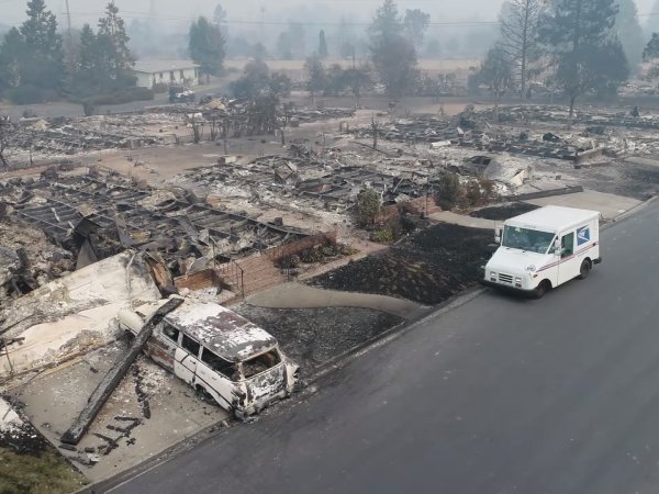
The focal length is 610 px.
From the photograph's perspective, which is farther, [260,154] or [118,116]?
[118,116]

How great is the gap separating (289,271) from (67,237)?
802 cm

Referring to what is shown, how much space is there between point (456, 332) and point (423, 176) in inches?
675

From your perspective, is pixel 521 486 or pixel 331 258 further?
pixel 331 258

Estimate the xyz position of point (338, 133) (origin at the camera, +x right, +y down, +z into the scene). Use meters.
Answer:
(0.76, -9.16, 49.12)

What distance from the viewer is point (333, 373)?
13125 mm

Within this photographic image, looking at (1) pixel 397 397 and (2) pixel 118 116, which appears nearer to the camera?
(1) pixel 397 397

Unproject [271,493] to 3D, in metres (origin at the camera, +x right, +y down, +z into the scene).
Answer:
(-0.90, 3.84, 9.51)

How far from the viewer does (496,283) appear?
55.7 feet

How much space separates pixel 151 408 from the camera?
11.8 m

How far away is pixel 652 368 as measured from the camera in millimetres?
13023

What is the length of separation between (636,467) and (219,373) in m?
7.38

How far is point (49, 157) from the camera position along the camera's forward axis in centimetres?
4014

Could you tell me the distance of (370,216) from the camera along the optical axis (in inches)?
898

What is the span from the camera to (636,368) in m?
13.0

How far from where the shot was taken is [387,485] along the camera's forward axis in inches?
377

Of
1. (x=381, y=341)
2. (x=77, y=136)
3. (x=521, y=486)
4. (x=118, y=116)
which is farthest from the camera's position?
(x=118, y=116)

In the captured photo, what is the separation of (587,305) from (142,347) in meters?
11.4

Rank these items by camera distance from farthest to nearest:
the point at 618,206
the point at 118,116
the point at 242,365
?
the point at 118,116 → the point at 618,206 → the point at 242,365

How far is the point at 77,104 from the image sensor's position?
2907 inches

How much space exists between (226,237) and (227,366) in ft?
34.4

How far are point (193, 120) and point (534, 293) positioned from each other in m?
36.7

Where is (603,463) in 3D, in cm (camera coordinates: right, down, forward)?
(452, 357, 1001)
